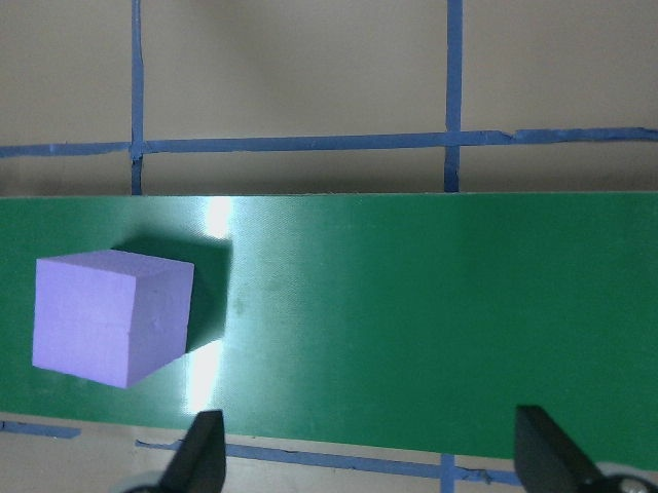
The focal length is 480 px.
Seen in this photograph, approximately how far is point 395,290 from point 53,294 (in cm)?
18.8

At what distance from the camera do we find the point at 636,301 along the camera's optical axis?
0.832 feet

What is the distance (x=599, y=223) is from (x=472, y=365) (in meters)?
0.103

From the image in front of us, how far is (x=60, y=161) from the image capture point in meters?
0.392

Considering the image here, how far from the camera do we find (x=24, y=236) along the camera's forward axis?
0.321 m

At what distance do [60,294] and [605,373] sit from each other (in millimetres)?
297

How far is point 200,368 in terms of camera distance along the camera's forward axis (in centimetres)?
30.0

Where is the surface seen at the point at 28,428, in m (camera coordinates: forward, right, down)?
(0.414, -0.267, 0.161)

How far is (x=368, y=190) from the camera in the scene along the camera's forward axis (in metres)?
0.345

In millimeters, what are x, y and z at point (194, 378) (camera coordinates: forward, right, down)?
(301, -88, 84)

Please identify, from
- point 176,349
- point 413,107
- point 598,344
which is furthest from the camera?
point 413,107

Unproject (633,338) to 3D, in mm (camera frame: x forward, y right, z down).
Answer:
(254, 161, 50)

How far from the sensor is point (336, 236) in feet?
0.923

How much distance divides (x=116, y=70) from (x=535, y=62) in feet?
1.031

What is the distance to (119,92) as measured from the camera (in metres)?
0.379

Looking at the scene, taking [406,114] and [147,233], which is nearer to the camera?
[147,233]

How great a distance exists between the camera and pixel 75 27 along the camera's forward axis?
1.256 feet

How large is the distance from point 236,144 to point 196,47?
81 millimetres

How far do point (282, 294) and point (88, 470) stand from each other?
0.269m

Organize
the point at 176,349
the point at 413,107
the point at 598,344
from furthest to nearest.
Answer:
the point at 413,107 > the point at 176,349 > the point at 598,344

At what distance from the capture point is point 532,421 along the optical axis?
0.133 metres

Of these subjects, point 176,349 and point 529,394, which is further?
point 176,349

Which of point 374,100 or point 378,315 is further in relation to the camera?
point 374,100
